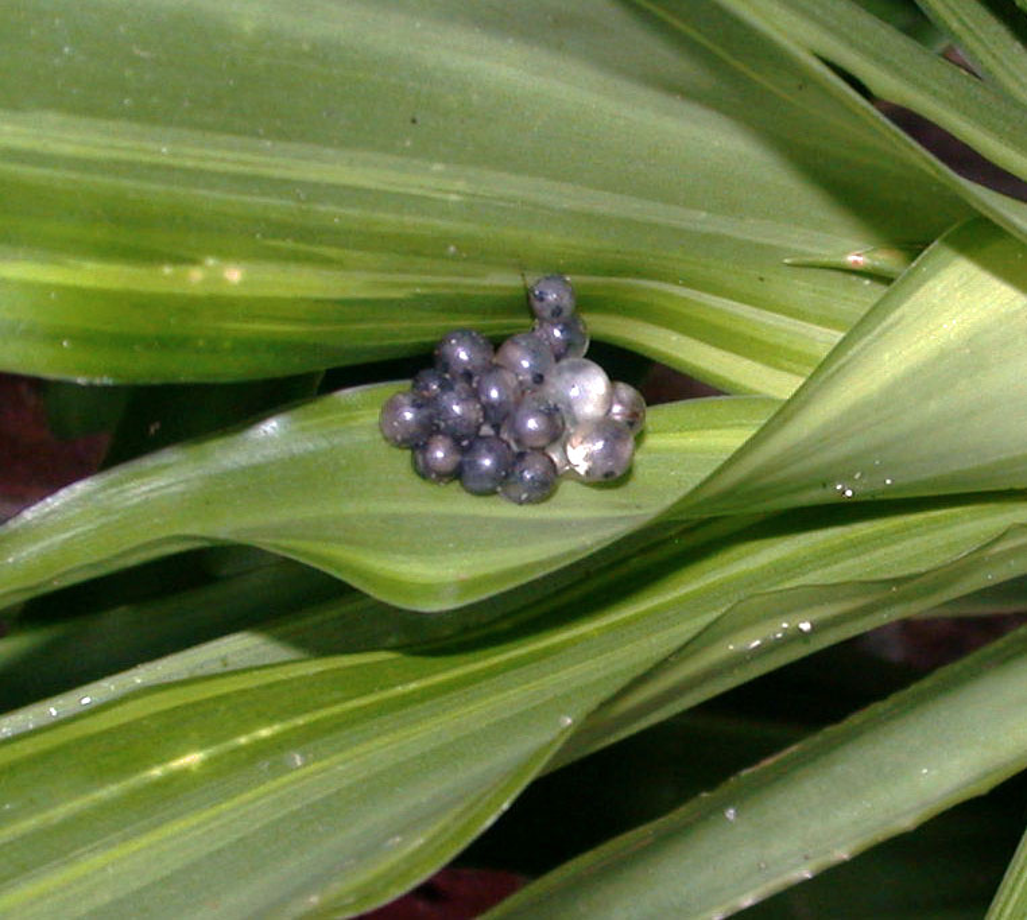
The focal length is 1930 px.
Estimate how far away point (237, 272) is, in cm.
12.6
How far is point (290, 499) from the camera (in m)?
0.13
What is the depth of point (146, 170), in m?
0.12
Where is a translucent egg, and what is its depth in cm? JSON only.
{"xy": [600, 450], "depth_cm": 13.3}
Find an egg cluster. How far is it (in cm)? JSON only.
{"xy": [516, 407], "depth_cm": 13.7}
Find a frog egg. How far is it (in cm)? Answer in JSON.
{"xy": [580, 391], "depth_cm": 13.7}
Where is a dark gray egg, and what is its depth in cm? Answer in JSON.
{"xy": [462, 354], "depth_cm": 13.6}
